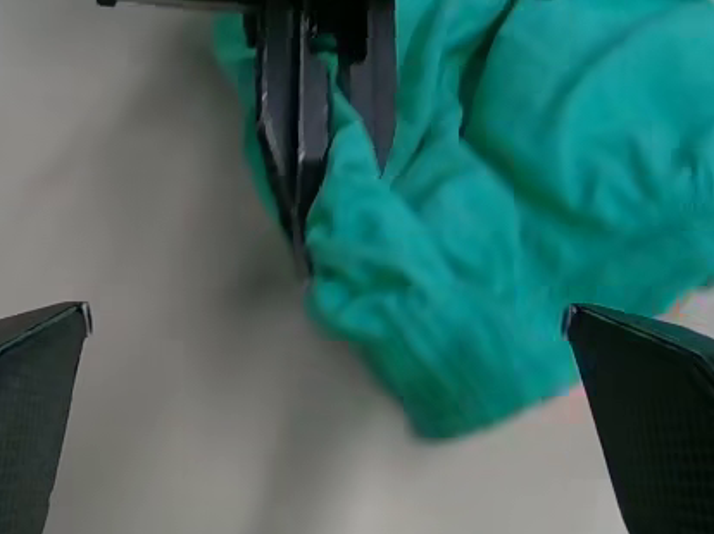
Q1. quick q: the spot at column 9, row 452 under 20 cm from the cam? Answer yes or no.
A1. yes

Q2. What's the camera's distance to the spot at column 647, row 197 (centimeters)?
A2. 23.8 cm

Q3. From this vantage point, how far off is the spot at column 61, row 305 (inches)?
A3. 3.7 in

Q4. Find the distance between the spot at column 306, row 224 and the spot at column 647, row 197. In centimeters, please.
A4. 13.9 cm

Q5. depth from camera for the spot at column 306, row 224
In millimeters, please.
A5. 157 mm

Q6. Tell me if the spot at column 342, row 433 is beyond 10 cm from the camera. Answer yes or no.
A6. yes

